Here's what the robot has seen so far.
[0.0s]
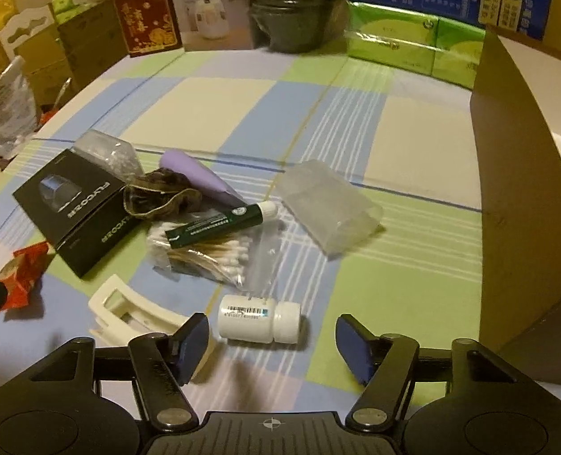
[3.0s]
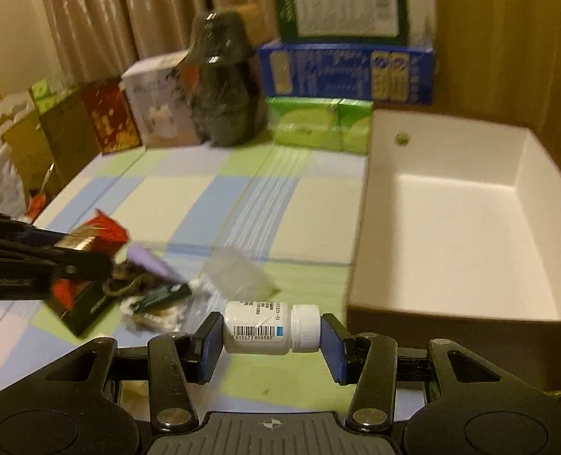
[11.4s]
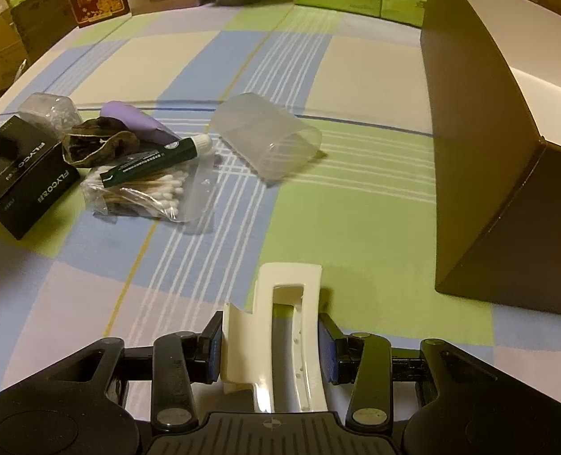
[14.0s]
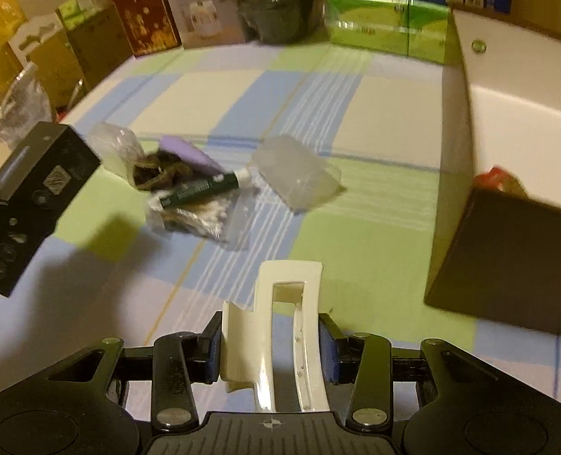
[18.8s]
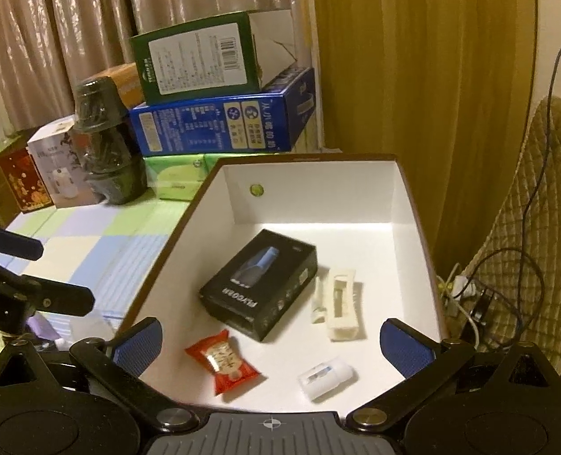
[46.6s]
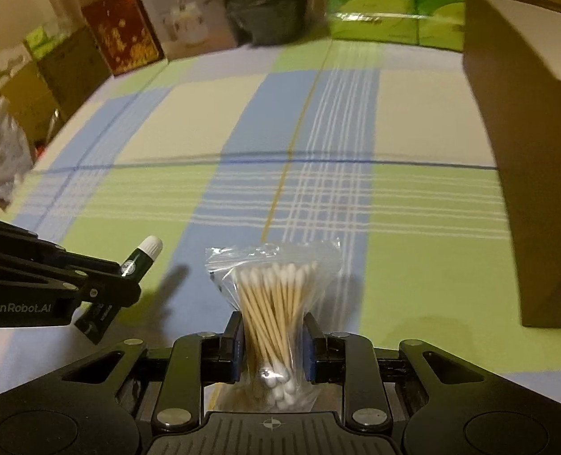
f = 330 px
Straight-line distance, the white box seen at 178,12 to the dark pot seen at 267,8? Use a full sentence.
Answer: Measured in 3D, the distance from the white box seen at 178,12 to the dark pot seen at 267,8 is 156 millimeters.
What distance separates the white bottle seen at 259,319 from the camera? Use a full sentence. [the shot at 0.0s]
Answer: Relative to the camera, the white bottle seen at 259,319 sits at a depth of 186 millimeters.
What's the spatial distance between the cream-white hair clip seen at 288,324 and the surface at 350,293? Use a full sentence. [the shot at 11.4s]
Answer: The cream-white hair clip seen at 288,324 and the surface at 350,293 sit about 51 millimeters from each other.
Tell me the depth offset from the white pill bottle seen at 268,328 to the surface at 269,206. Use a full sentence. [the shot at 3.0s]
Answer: The depth gap between the white pill bottle seen at 268,328 and the farther surface at 269,206 is 344 millimeters.
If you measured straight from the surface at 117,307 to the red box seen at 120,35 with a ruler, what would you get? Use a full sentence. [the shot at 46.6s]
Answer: From the surface at 117,307 to the red box seen at 120,35 it is 523 millimeters.
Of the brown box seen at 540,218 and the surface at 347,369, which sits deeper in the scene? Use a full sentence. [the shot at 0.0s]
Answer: Between the brown box seen at 540,218 and the surface at 347,369, the more distant from the lens is the surface at 347,369.
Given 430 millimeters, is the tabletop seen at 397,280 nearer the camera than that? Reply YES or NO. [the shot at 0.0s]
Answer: YES.
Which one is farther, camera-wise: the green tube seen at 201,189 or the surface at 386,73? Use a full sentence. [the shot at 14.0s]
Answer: Given the green tube seen at 201,189 and the surface at 386,73, the farther one from the lens is the surface at 386,73.
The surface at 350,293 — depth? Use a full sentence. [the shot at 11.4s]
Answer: The surface at 350,293 lies at roughly 184 millimeters from the camera.
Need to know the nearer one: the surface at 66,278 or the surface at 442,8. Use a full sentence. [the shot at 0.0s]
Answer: Comparing the surface at 66,278 with the surface at 442,8, the nearer to the camera is the surface at 66,278.
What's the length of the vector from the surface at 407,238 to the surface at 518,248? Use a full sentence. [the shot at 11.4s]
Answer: A straight line from the surface at 407,238 to the surface at 518,248 would be 83 millimeters long.
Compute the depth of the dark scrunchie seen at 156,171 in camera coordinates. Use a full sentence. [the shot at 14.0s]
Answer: The dark scrunchie seen at 156,171 lies at roughly 292 millimeters from the camera.
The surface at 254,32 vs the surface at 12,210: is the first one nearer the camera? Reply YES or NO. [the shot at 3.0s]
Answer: YES.
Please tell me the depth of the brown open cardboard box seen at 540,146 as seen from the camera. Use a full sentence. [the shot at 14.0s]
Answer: The brown open cardboard box seen at 540,146 lies at roughly 294 millimeters from the camera.
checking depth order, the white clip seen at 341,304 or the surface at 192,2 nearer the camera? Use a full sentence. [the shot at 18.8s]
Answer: Between the white clip seen at 341,304 and the surface at 192,2, the one more in the foreground is the white clip seen at 341,304.
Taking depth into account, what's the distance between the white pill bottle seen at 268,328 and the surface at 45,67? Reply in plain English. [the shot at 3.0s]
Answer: Straight-line distance, the white pill bottle seen at 268,328 to the surface at 45,67: 2266 millimeters.
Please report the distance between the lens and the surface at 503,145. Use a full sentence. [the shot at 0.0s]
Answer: The z-distance from the camera to the surface at 503,145 is 219 millimeters.
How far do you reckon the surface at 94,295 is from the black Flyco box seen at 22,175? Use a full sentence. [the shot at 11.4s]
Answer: The distance of the surface at 94,295 from the black Flyco box seen at 22,175 is about 115 millimeters.
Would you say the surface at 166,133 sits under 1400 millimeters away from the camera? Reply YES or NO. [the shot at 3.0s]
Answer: YES.
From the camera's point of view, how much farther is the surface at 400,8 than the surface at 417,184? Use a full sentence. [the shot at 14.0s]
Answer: Depth-wise, the surface at 400,8 exceeds the surface at 417,184 by 97 millimeters.
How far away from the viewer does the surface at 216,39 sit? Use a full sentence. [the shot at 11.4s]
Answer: The camera sees the surface at 216,39 at a depth of 372 millimeters.
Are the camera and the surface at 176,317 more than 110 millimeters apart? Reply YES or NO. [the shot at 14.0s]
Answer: YES.
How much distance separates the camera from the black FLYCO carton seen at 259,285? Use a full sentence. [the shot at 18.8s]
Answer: The black FLYCO carton seen at 259,285 is at a depth of 360 millimeters.
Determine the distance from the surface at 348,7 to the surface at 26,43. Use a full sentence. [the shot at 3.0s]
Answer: The direct distance between the surface at 348,7 and the surface at 26,43 works out to 2010 millimeters.
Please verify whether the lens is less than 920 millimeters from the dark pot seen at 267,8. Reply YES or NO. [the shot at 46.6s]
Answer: YES.
